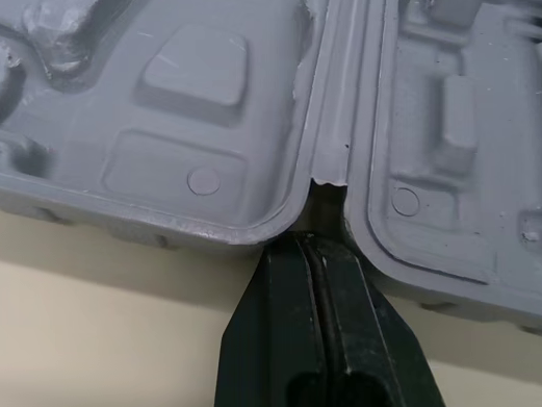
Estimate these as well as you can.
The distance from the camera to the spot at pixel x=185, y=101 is 4.2 in.
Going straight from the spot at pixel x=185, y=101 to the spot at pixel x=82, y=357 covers 2.6 in.
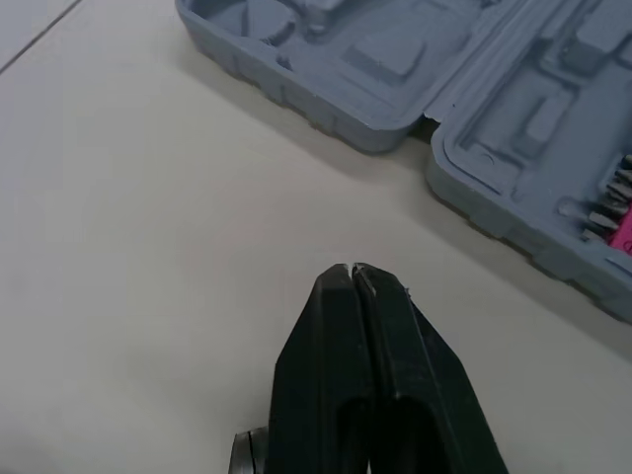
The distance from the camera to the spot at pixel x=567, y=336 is 5.0 in.
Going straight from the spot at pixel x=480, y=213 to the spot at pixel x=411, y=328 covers 3.2 in.
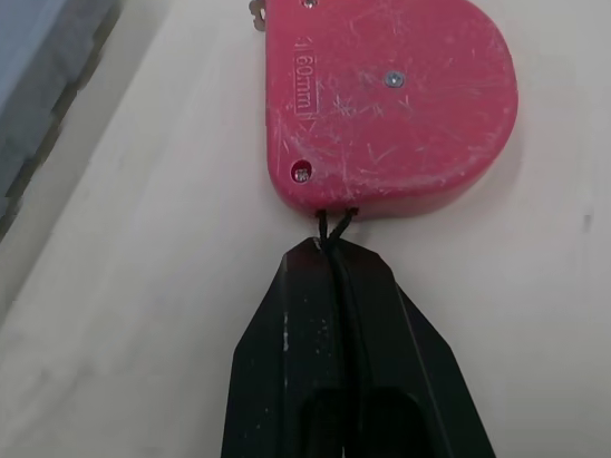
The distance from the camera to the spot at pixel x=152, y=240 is 4.3 in.
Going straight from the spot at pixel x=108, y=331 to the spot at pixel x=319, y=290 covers 2.3 in.
